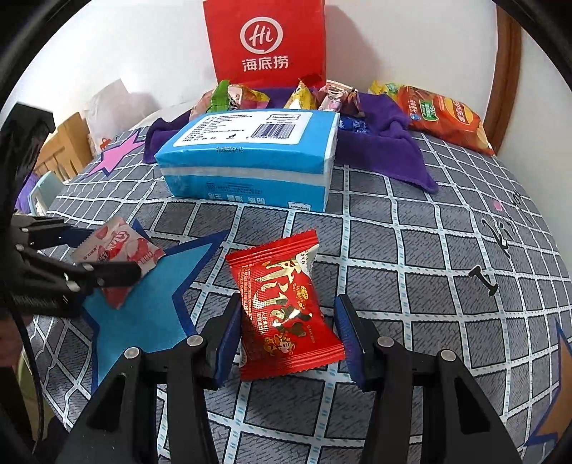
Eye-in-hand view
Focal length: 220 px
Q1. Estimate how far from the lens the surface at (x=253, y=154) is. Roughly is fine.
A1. 144 mm

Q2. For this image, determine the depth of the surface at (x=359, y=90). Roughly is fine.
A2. 423 mm

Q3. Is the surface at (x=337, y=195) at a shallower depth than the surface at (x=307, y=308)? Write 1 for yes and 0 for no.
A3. 0

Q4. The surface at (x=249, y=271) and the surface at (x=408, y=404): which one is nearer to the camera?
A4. The surface at (x=408, y=404)

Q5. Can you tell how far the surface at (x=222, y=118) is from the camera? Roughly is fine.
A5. 181 mm

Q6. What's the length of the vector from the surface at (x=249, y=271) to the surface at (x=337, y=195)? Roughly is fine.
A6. 111 mm

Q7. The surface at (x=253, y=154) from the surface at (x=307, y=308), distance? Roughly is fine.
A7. 109 mm

